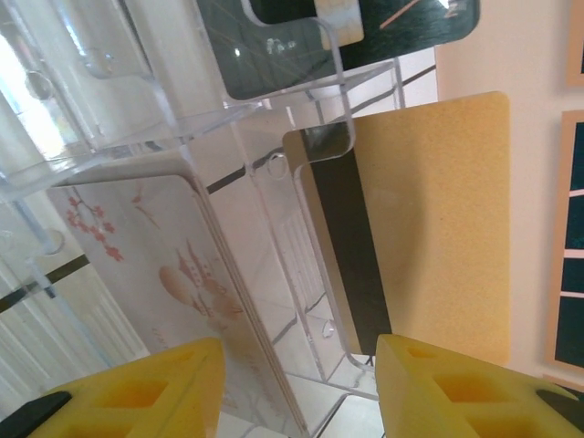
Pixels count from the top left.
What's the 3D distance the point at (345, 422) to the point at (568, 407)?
260 mm.

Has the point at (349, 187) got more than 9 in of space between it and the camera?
No.

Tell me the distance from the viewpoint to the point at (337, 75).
80 mm.

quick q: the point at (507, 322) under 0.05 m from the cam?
No.

